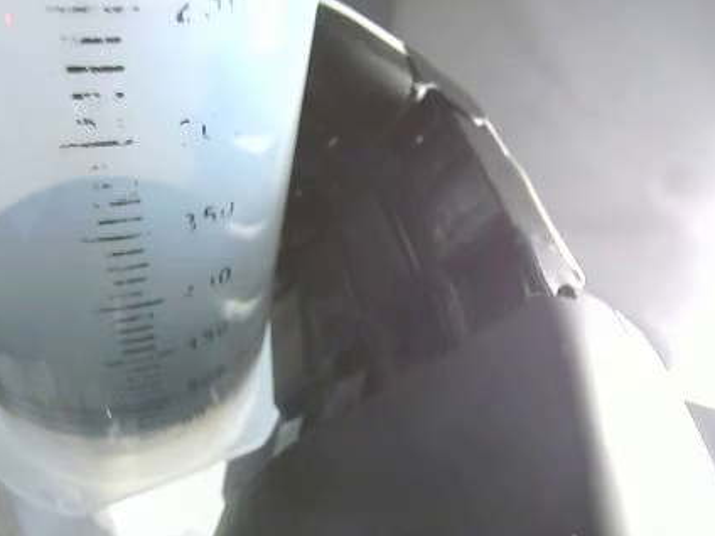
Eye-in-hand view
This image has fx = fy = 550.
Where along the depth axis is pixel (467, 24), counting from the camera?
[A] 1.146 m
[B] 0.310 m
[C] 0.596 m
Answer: B
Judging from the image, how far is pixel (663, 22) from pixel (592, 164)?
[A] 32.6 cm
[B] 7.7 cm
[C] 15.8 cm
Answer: B
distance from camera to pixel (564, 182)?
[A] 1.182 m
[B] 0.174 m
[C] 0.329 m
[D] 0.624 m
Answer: C
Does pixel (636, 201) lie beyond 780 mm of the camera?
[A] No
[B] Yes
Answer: A
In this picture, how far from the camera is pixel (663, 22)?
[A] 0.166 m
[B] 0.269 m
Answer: B
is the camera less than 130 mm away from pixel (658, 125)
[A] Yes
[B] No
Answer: B
